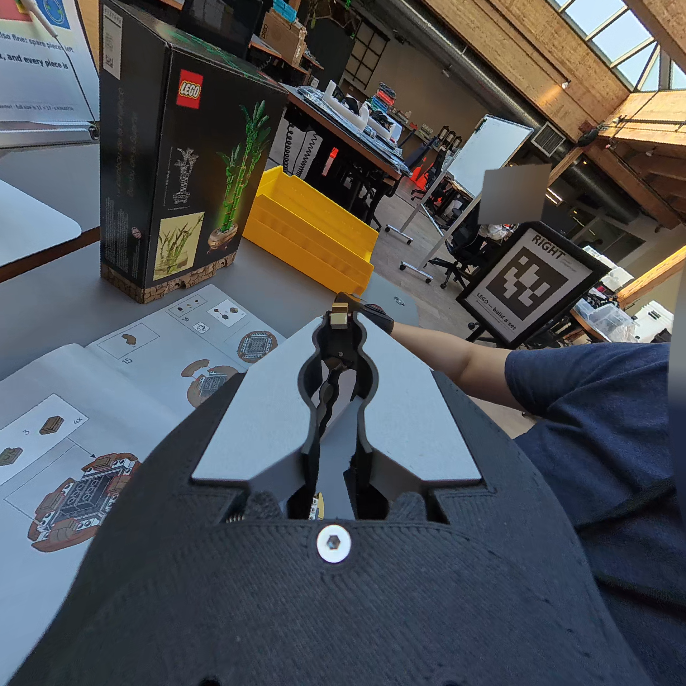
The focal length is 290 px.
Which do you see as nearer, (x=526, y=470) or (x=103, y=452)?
(x=526, y=470)

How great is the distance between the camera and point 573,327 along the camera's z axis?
2.30 m

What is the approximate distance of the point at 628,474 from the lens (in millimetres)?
283

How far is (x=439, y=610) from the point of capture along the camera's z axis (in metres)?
0.04

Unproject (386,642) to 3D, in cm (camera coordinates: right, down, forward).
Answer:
(0.6, 4.2, 4.0)

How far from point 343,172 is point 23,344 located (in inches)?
107.28

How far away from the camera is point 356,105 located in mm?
1739

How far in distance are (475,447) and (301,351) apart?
63mm

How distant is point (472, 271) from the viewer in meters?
4.07

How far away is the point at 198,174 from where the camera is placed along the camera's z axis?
308 mm

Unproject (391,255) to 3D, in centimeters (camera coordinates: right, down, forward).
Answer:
(54.1, -97.4, 322.7)

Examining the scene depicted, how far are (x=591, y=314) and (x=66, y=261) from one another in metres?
2.72

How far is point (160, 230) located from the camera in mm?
311

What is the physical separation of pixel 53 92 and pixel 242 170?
0.571 ft

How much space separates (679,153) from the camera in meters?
4.74

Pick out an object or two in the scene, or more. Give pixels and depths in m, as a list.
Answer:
- black lego box (177, 166): 0.278 m
- booklet (110, 371): 0.284 m
- yellow tray (311, 233): 0.554 m

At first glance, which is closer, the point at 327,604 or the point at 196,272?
the point at 327,604

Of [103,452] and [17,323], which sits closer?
[103,452]
